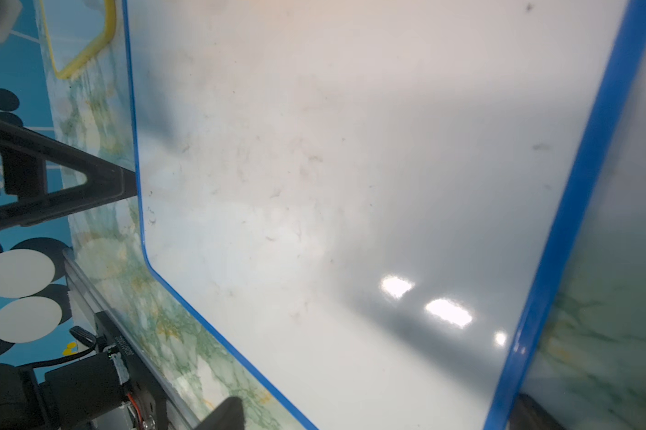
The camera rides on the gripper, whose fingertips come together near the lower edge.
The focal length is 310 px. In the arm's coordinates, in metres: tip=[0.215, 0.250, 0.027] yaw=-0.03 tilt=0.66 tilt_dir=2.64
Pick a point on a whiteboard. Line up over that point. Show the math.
Whiteboard: pixel (375, 122)
Where the gripper would land: (405, 373)
Gap right in the picture ≈ -0.013 m
Gap up in the picture ≈ 0.086 m
Picture right, in the arm's axes = (cos(yaw), sin(yaw)) = (cos(-0.03), sin(-0.03)) = (1.000, -0.030)
Picture up, in the arm's axes = (-sin(yaw), cos(yaw)) = (0.030, 1.000)
Move = gap right × picture right + gap up × picture up = -0.013 × (1.000, -0.030) + 0.086 × (0.030, 1.000) = (-0.010, 0.086) m
New position = tip + move = (0.215, 0.250) + (-0.010, 0.086) = (0.205, 0.336) m
Distance to move = √((-0.010)² + 0.086²) = 0.087 m
Lined up before moving (within 0.02 m)? 0.087 ≥ 0.02, so no
